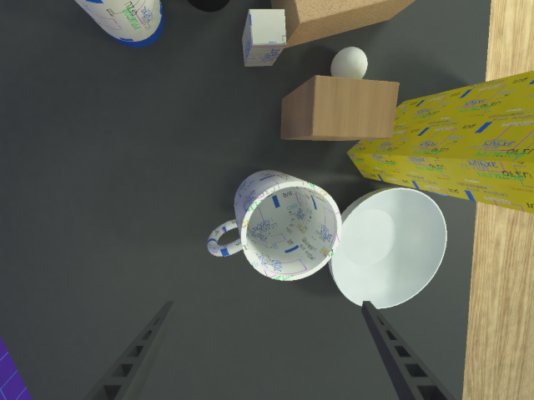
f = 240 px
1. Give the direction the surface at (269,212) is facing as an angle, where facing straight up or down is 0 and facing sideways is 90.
0 deg
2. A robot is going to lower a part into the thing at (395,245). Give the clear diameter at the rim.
0.162 m
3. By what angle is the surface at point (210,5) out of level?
85 deg
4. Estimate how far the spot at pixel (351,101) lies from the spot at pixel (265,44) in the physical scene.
0.093 m
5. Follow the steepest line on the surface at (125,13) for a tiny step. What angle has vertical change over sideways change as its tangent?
90 deg
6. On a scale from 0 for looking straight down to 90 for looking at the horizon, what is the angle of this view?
17 deg
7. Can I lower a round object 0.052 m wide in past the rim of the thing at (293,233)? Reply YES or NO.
YES
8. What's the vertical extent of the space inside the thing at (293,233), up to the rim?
0.103 m
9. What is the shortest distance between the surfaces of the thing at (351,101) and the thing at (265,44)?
0.038 m
